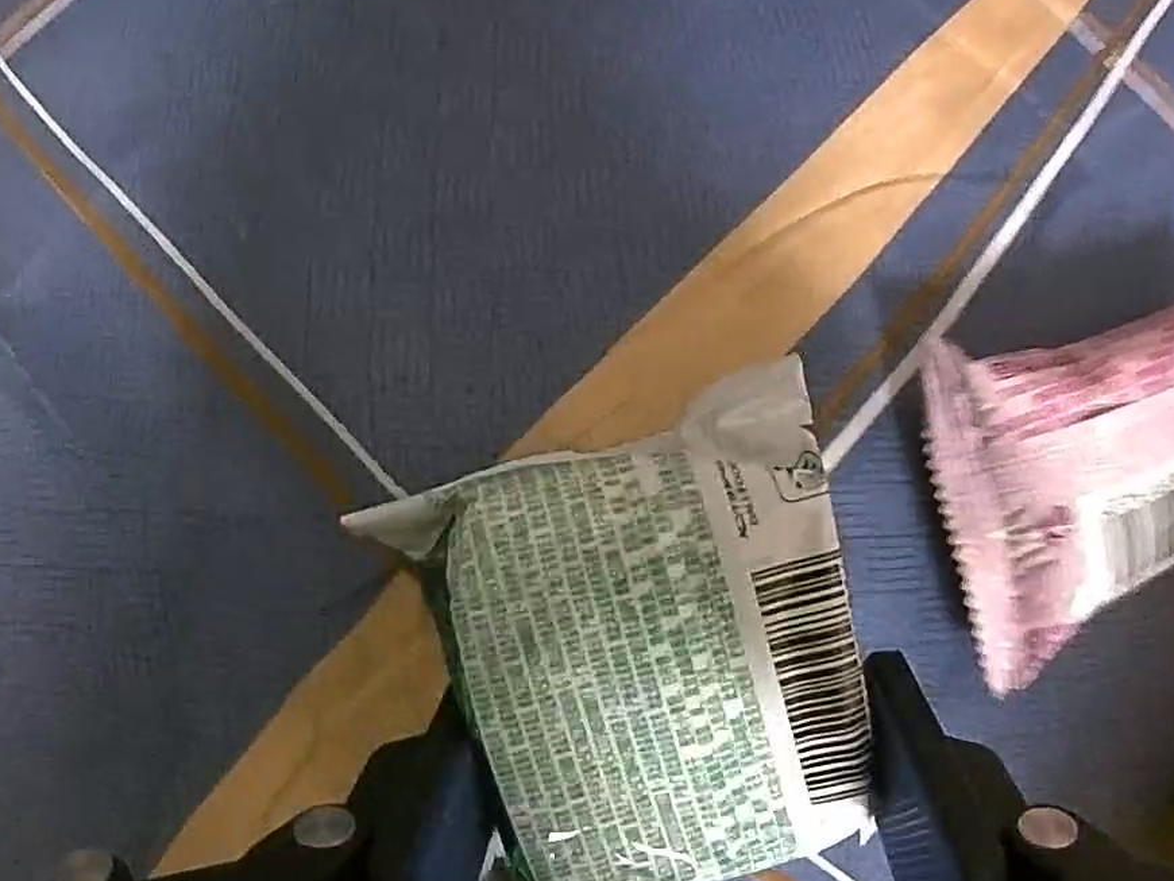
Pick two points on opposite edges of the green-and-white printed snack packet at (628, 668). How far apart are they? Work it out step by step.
Physical span ≈ 5.0 cm
Endpoints: (470, 727), (848, 587)
Apparent span = √((848 - 470)² + (727 - 587)²) = 403 px
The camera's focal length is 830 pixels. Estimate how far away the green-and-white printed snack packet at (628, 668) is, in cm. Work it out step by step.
Depth = focal length × physical span / apparent span = 830 × 5.0 / 403 = 10.3 cm
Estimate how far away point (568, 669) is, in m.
0.10
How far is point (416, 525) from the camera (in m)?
0.13
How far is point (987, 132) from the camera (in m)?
0.18
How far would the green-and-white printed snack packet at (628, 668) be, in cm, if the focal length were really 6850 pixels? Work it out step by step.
Depth = focal length × physical span / apparent span = 6850 × 5.0 / 403 = 85.0 cm
